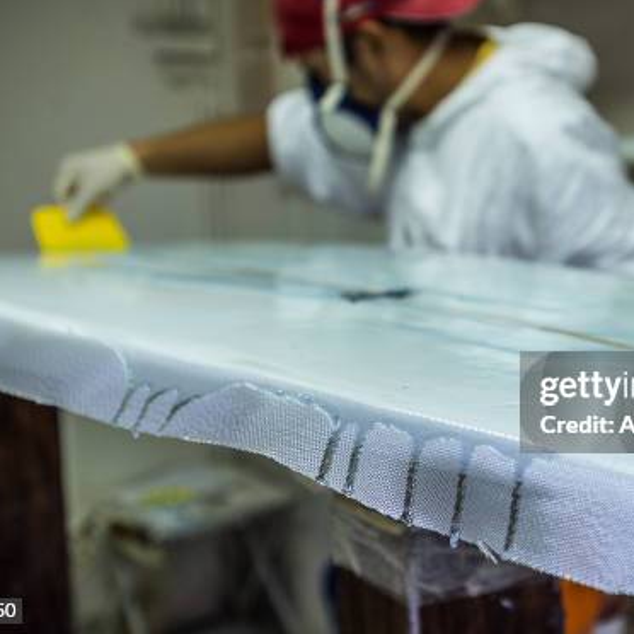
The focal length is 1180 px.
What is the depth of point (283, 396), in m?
0.806
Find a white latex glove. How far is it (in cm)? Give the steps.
Pixel: (94, 178)
Opposite edges: (57, 198), (135, 155)
Apparent span = √((135 - 57)² + (198 - 155)²) = 89 px
Physical span ≈ 11.0 cm
Depth = focal length · physical span / apparent span = 1180 · 11.0 / 89 = 145.8 cm
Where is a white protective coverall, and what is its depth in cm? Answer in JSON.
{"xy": [496, 167], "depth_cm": 131.1}
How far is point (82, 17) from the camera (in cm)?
163.8
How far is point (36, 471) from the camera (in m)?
1.188
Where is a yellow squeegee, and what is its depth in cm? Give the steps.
Pixel: (77, 232)
Opposite edges: (31, 227), (128, 237)
Apparent span = √((128 - 31)² + (237 - 227)²) = 98 px
Physical span ≈ 11.7 cm
Depth = focal length · physical span / apparent span = 1180 · 11.7 / 98 = 140.9 cm
